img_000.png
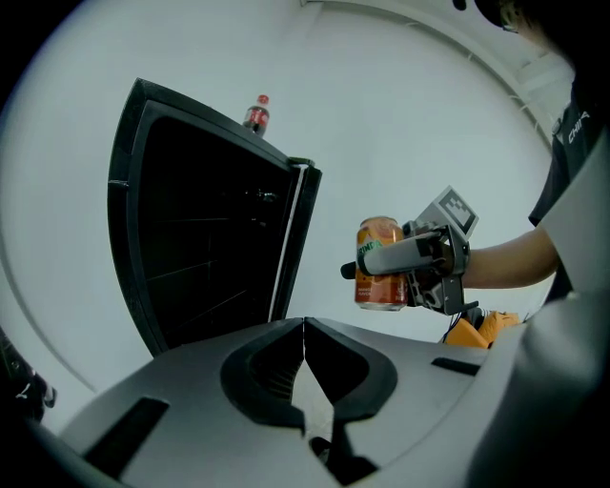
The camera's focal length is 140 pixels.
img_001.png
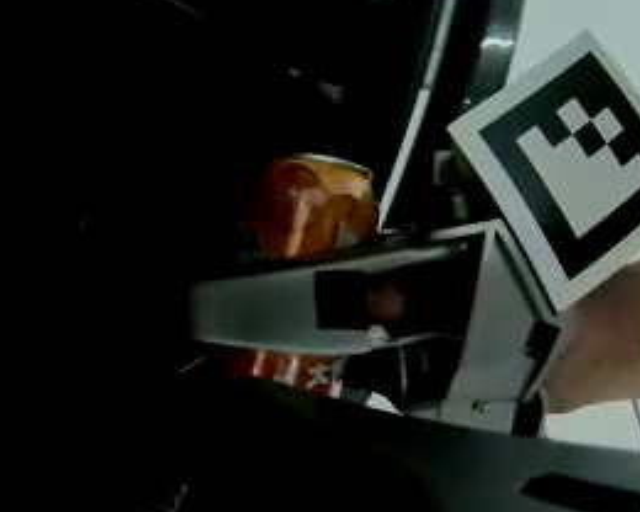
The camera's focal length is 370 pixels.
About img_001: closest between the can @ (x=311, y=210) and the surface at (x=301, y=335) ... the surface at (x=301, y=335)
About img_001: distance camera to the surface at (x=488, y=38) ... 0.261 m
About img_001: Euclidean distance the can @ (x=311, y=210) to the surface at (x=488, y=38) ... 0.227 m
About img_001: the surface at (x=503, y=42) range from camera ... 0.266 m
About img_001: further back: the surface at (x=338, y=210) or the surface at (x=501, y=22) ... the surface at (x=501, y=22)
